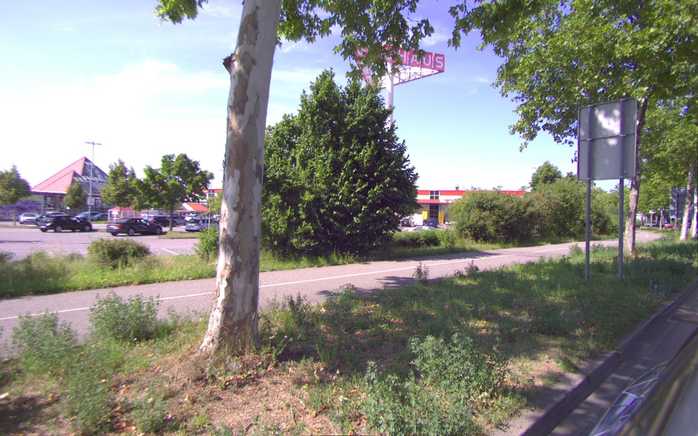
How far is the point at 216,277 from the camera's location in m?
8.80

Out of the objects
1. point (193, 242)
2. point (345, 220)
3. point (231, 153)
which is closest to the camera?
point (231, 153)

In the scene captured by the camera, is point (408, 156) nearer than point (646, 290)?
No

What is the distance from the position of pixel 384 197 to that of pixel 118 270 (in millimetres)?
8283

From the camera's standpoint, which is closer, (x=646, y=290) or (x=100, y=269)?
(x=646, y=290)

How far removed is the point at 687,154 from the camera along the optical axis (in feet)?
73.7

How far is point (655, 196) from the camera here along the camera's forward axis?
55.8 meters

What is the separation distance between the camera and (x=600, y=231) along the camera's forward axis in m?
36.9

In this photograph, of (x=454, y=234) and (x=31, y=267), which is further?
(x=454, y=234)

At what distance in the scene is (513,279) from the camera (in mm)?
8150

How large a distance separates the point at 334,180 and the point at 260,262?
389 centimetres

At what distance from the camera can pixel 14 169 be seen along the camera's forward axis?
3722 cm

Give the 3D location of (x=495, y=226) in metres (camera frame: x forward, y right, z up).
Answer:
(19.30, 8.10, -0.63)

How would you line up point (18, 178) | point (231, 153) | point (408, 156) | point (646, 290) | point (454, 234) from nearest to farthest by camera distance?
point (231, 153) < point (646, 290) < point (408, 156) < point (454, 234) < point (18, 178)

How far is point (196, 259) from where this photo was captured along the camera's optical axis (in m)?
10.5

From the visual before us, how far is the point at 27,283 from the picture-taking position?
6821mm

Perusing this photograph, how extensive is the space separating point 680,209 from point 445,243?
3602 cm

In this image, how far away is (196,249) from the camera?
989 centimetres

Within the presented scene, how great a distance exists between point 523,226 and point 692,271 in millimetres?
15019

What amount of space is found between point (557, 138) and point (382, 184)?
8.14 m

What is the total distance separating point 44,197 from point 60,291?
88.8 metres

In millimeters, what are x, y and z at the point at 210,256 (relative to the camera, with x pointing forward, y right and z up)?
(10281, -3814, -1169)

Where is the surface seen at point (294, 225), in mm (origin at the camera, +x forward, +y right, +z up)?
(12414, -1711, -374)
